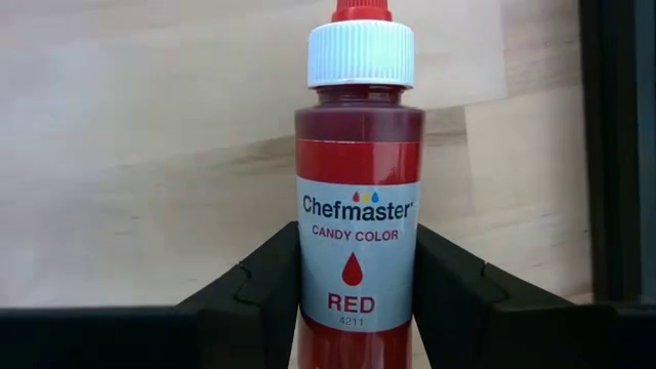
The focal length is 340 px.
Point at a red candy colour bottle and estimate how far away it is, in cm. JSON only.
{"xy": [359, 173], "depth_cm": 8.5}
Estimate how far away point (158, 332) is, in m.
0.034
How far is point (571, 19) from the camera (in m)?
0.140
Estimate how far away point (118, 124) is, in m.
0.134
